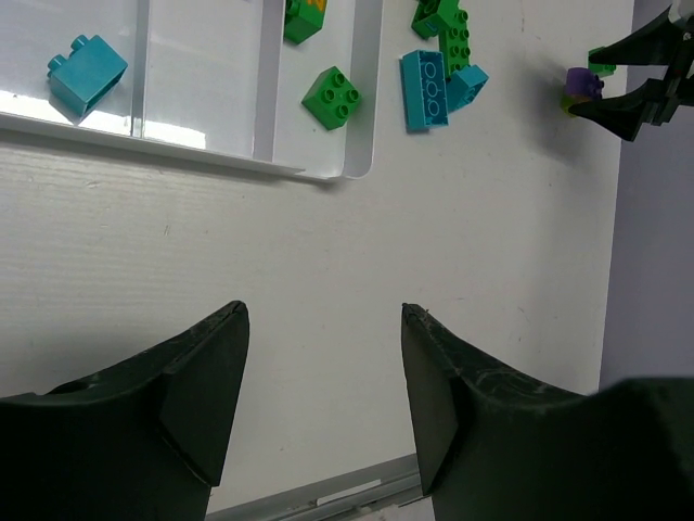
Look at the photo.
To close up the packing gap between the gripper and the green brick near 453,42, which direction should the green brick near 453,42 be pushed, as seen from the camera, left or right?
Answer: left
If the green lego near 333,98 rolls and bumps the green brick near 453,42, does the green brick near 453,42 get pushed right or left as the camera sees it?
Answer: right
